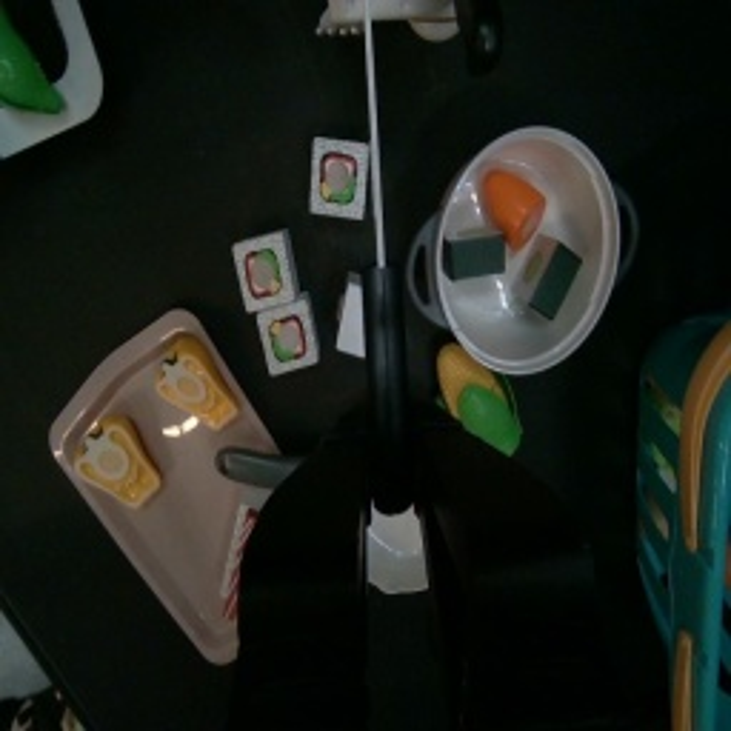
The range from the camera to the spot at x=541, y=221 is 13 in.
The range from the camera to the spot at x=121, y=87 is 12 in.
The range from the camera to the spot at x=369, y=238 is 13 in.
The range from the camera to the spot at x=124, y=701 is 16 in.
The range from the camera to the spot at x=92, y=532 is 15 in.
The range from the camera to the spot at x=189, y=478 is 14 in.
